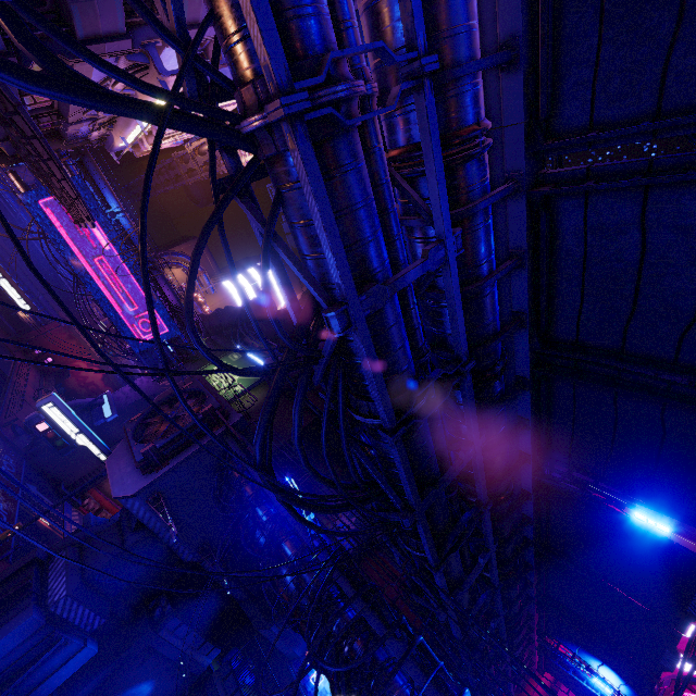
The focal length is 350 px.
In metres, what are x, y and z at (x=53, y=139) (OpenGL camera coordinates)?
(-17.26, 12.22, -20.42)

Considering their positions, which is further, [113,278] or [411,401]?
[113,278]

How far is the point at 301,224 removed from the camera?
488 cm

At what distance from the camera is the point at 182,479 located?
16031 millimetres

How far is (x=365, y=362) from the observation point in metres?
5.36

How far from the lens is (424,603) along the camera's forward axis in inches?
436

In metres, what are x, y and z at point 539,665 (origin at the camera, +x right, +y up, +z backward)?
(11.37, -18.77, -20.61)

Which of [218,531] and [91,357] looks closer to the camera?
[218,531]

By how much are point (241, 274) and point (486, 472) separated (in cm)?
5980

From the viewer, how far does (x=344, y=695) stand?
366 inches

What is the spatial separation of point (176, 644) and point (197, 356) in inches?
960

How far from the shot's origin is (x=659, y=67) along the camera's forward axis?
491 centimetres

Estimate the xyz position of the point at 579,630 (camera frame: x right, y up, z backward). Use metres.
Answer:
(10.22, -12.47, -15.38)

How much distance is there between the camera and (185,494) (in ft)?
53.6

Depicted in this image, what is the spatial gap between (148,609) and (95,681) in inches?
120

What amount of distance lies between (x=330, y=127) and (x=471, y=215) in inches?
130

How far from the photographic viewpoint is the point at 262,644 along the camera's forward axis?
25906mm

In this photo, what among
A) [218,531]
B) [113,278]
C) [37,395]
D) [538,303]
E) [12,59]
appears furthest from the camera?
[37,395]

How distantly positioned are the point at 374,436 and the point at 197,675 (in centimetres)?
2332

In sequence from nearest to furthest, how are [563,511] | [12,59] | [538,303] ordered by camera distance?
[538,303] → [12,59] → [563,511]

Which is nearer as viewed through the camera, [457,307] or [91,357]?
[457,307]

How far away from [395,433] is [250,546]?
38.7 ft

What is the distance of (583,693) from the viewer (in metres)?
18.8
